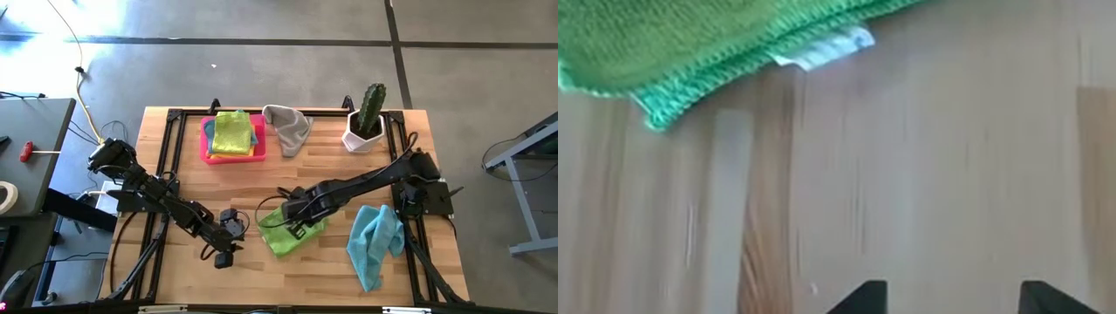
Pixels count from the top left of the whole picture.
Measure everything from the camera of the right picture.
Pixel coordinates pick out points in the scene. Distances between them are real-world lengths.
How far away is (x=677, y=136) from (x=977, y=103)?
8.2 cm

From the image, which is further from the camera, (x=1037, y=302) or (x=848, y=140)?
(x=848, y=140)

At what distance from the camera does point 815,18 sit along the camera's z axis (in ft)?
0.494

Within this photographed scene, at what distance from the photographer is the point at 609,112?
0.150 m

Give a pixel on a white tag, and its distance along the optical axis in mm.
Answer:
(820, 49), 155 mm

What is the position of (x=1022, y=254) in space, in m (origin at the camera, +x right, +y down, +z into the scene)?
(0.051, 0.027, 0.149)

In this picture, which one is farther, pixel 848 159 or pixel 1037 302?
pixel 848 159

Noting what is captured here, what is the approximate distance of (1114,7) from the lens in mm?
177

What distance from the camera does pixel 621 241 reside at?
14.1 centimetres

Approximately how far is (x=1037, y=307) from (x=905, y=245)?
0.060 meters

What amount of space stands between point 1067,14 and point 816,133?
0.292ft

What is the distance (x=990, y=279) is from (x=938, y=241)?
18 mm

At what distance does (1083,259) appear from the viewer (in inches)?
5.90

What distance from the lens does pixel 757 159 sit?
0.492ft

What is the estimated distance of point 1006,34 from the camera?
170mm

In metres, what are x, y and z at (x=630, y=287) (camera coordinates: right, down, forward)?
(-0.048, 0.031, 0.137)

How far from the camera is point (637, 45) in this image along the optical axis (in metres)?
0.150

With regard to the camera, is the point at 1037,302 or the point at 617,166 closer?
the point at 1037,302
